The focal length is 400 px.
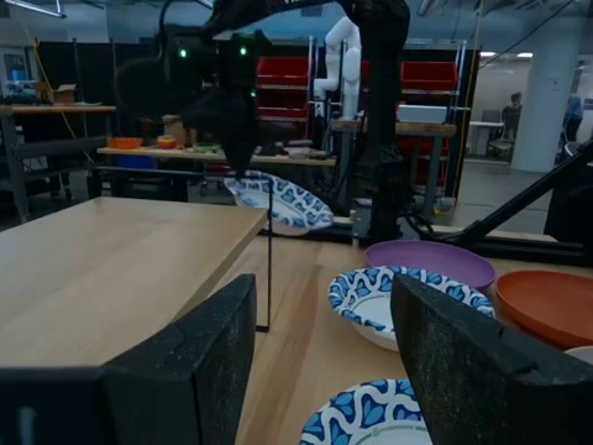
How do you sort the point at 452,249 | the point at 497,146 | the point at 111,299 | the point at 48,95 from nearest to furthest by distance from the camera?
1. the point at 111,299
2. the point at 452,249
3. the point at 48,95
4. the point at 497,146

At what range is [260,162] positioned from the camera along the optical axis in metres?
3.199

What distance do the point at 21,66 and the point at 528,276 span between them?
16.177 feet

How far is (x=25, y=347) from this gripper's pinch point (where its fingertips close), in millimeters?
148

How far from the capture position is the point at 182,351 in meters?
0.064

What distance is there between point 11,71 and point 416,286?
16.682ft

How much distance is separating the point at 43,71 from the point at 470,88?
13.718 ft

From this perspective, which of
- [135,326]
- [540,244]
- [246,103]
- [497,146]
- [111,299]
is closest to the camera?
[135,326]

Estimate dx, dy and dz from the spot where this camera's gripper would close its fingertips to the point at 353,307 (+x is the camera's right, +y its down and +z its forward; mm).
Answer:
(63, 87, 397)

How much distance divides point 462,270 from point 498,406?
61.1cm

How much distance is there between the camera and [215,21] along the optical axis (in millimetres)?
530

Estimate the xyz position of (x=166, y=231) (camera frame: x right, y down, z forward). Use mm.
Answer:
(-111, 8, 338)

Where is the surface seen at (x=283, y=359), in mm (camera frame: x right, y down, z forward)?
(-14, 142, 414)

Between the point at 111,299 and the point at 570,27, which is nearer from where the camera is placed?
the point at 111,299

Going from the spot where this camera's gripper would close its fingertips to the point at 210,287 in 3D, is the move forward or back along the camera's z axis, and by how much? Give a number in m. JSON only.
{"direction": "forward", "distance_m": 0.149}

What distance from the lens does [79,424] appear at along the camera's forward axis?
0.115 feet

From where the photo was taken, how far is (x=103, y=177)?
3.477 m

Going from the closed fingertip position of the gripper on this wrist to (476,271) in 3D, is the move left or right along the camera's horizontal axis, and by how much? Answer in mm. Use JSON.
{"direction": "right", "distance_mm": 264}

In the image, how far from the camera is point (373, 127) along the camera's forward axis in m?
0.708

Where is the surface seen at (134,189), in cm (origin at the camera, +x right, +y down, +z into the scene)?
(-143.6, -28.8, 352.0)

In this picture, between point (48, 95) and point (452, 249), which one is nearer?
point (452, 249)

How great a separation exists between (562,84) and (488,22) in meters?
1.030

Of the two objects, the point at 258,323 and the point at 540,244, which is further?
the point at 540,244

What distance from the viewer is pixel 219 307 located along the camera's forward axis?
0.271ft

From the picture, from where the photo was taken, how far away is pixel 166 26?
52.5 centimetres

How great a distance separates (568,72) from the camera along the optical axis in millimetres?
4222

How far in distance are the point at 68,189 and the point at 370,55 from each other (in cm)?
431.1
